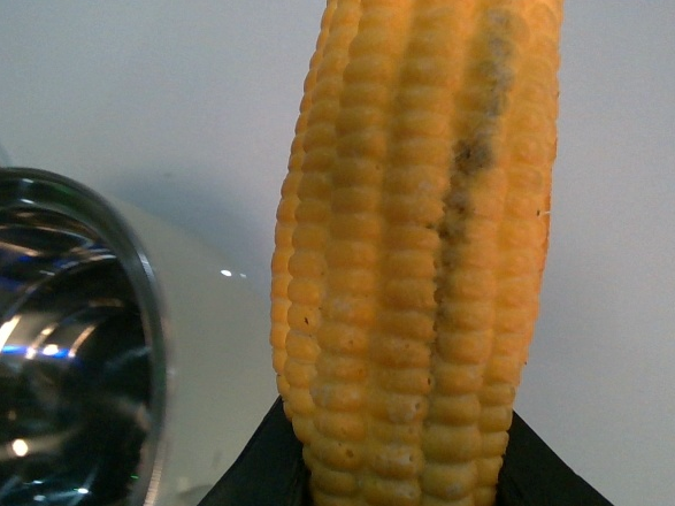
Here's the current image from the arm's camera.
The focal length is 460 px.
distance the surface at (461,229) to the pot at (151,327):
6.7 inches
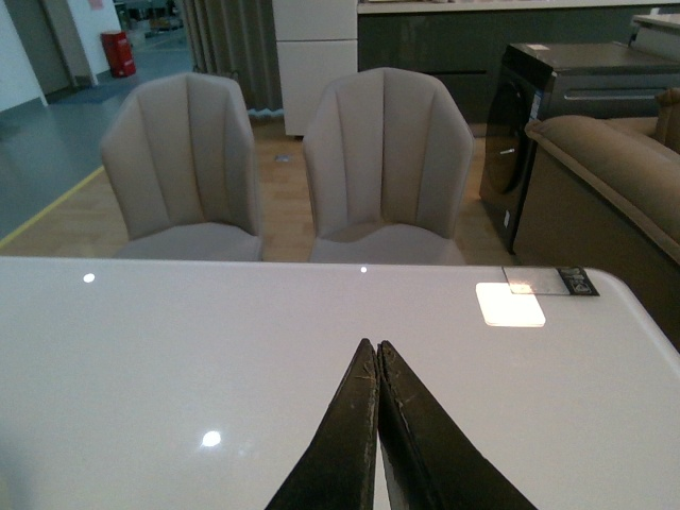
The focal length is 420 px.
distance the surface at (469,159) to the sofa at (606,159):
17.0 inches
